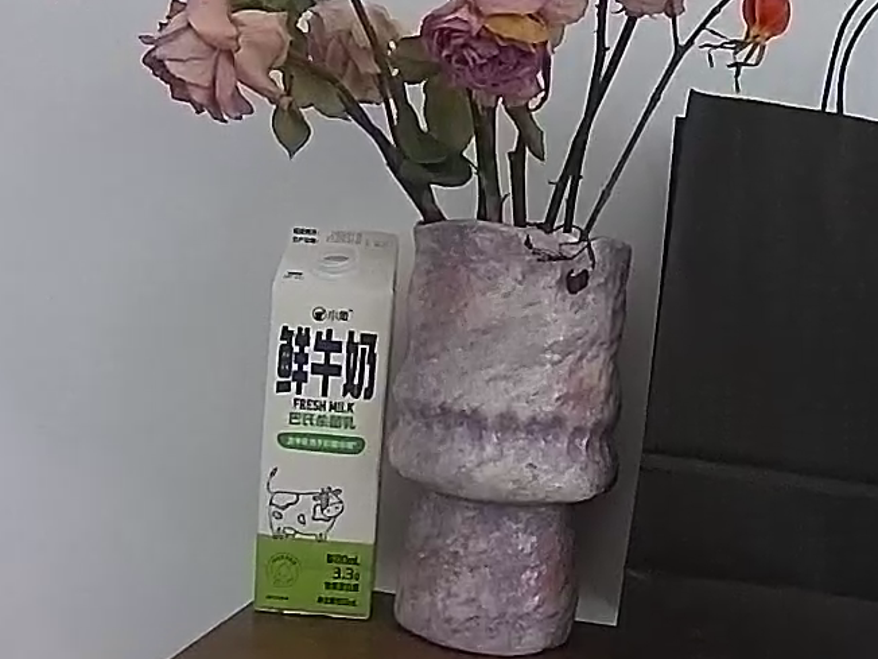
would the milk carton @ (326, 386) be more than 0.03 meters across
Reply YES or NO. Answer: YES.
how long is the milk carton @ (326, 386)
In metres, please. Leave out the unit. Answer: 0.235
